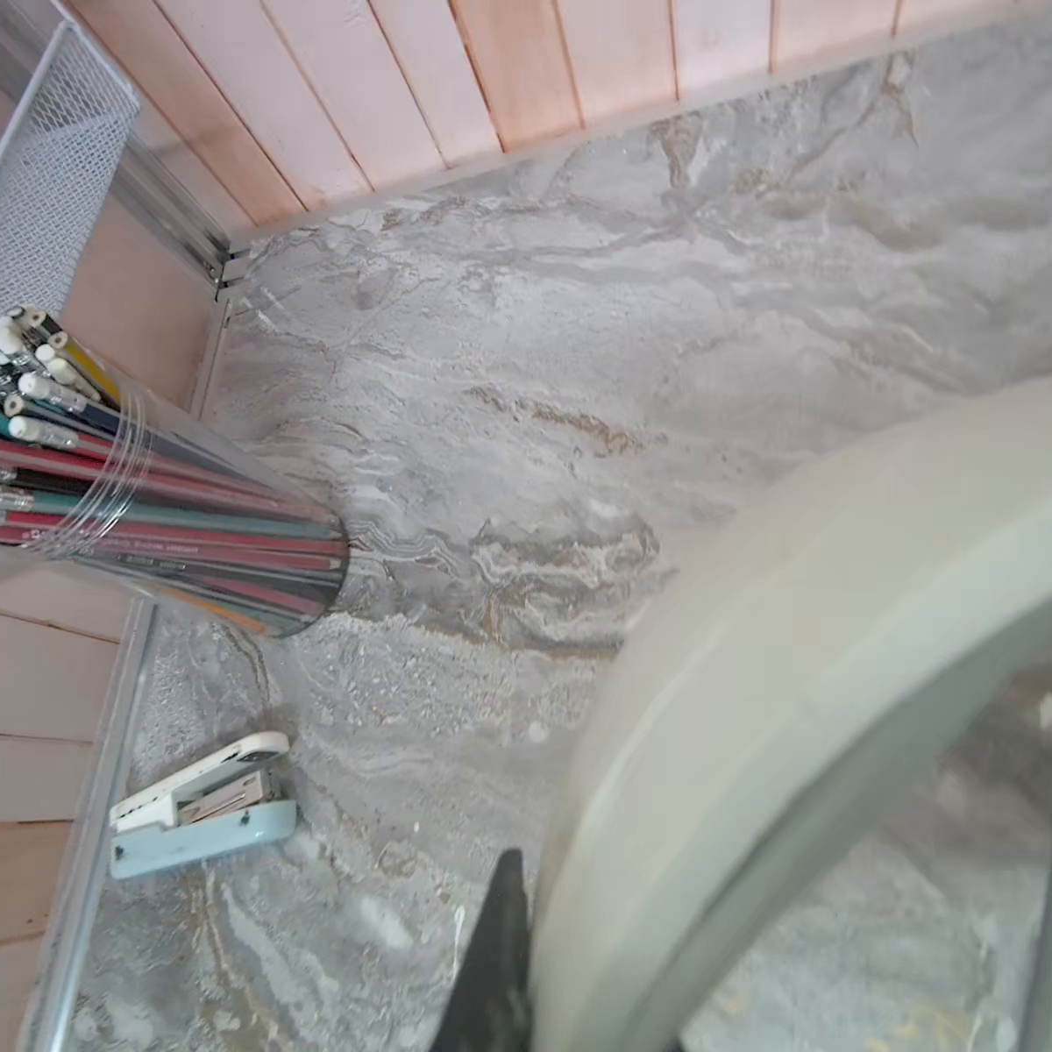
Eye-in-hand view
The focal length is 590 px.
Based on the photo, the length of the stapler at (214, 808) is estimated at 9.5 cm.
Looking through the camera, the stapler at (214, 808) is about 31.1 cm away.
